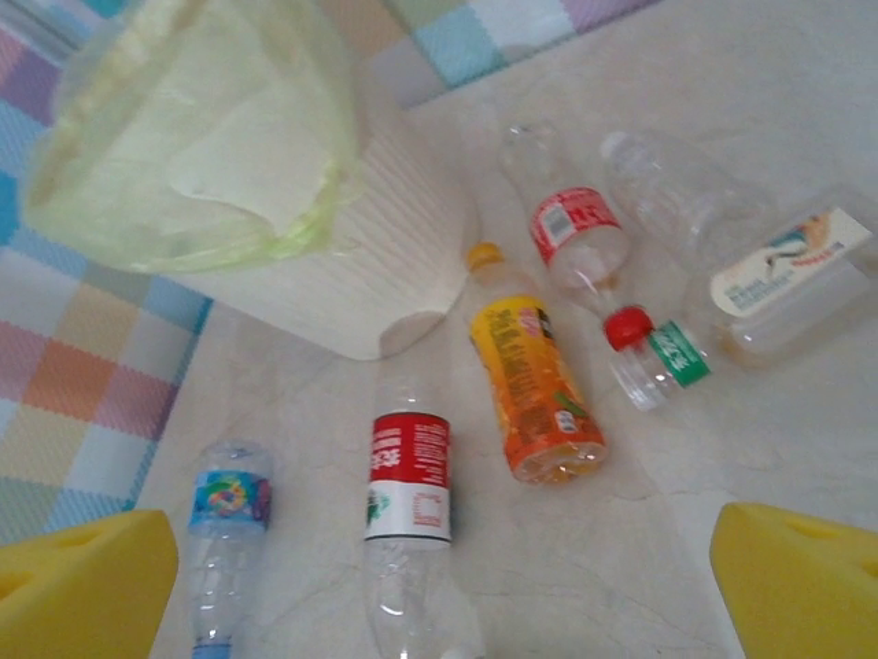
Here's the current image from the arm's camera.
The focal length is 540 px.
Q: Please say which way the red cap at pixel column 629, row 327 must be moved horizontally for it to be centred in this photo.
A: Left.
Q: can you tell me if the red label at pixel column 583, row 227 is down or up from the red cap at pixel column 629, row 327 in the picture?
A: Up.
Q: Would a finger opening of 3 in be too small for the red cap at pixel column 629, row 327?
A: No.
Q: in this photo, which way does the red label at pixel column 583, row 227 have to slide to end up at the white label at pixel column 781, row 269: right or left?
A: Right.
